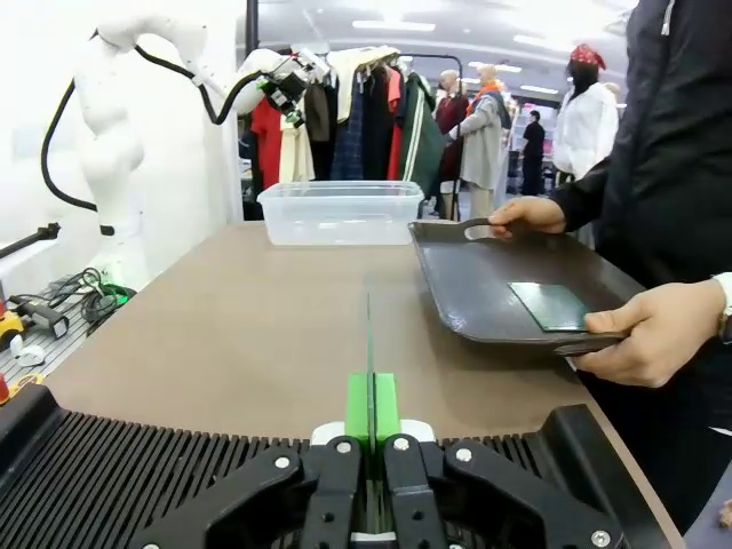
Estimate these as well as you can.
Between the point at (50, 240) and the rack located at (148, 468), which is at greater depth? The point at (50, 240).
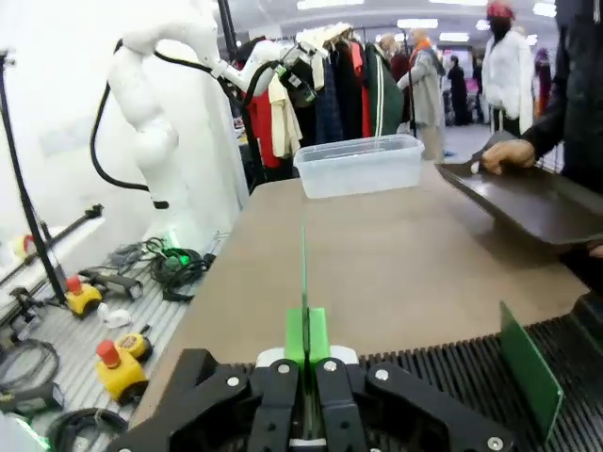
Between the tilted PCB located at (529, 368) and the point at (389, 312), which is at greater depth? The point at (389, 312).
